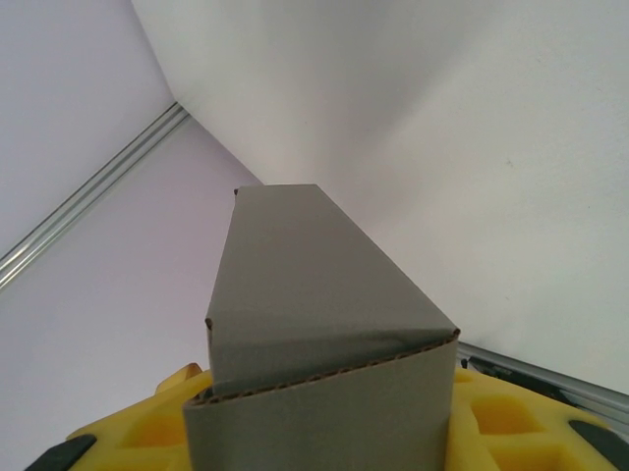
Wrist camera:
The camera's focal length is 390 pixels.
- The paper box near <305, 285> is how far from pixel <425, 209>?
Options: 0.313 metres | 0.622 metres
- 0.313 metres
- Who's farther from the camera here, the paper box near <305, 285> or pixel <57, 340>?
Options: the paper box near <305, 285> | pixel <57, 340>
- pixel <57, 340>
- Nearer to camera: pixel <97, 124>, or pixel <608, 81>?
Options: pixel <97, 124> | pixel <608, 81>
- pixel <608, 81>
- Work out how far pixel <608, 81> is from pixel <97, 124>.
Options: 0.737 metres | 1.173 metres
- 0.737 metres
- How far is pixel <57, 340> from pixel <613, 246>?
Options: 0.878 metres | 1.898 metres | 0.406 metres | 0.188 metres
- 0.878 metres
